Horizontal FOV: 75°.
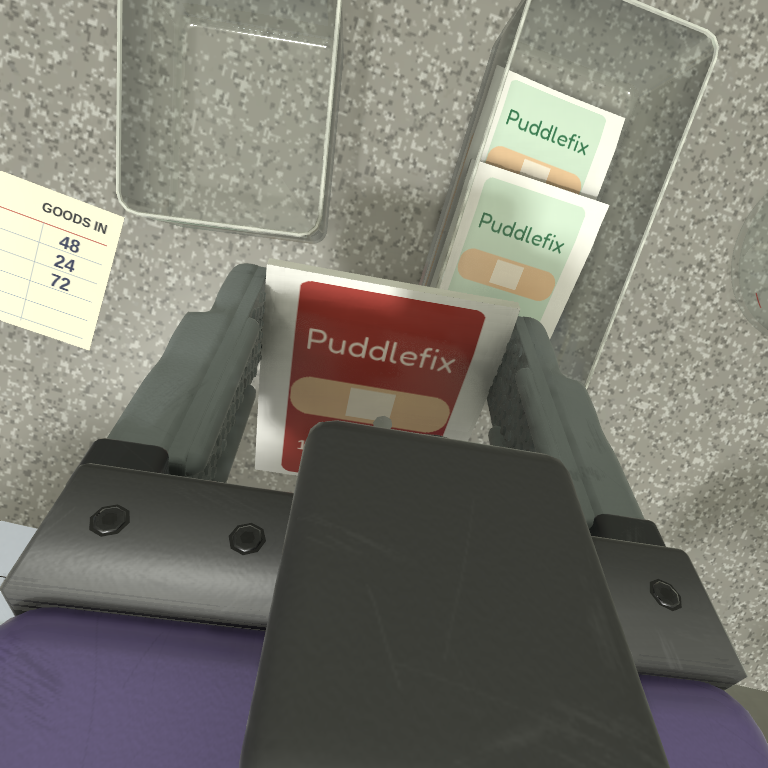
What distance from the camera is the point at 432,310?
0.144 m

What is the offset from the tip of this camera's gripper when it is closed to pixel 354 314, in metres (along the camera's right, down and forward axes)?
(-0.009, -0.003, -0.013)

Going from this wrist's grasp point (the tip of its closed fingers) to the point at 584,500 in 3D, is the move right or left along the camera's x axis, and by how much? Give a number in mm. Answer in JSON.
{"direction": "right", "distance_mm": 39}

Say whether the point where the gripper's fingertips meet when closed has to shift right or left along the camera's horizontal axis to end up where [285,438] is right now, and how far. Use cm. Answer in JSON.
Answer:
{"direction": "left", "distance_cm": 3.5}

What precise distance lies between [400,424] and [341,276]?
0.056 metres

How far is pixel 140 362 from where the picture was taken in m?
0.282

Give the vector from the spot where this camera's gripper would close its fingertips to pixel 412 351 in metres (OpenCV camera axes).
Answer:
(0.008, 0.007, -0.006)

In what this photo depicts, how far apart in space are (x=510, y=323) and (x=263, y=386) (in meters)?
0.080

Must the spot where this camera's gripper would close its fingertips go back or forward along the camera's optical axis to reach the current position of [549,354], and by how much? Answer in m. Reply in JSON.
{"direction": "back", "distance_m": 0.020}

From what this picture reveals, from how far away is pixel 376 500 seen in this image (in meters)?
0.049

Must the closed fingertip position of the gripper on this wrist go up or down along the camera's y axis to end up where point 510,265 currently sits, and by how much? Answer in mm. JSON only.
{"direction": "up", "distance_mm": 45}

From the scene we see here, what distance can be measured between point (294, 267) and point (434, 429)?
72mm

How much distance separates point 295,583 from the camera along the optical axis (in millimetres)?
41

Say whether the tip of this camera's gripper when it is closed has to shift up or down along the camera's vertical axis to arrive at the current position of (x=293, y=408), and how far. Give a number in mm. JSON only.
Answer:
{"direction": "down", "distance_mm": 25}

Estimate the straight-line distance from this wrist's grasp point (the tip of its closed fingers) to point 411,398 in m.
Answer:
0.024

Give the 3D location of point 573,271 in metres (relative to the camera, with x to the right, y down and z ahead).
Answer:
(0.101, -0.060, 0.264)

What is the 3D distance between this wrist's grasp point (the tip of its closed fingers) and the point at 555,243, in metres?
0.146

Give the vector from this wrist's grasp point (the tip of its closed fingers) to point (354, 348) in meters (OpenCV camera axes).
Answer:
(-0.009, 0.007, -0.007)

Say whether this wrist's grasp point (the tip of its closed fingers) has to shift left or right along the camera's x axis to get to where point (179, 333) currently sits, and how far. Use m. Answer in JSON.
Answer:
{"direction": "left", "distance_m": 0.046}

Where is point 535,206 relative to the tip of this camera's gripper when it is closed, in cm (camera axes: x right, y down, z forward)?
(7.7, -7.3, 9.6)
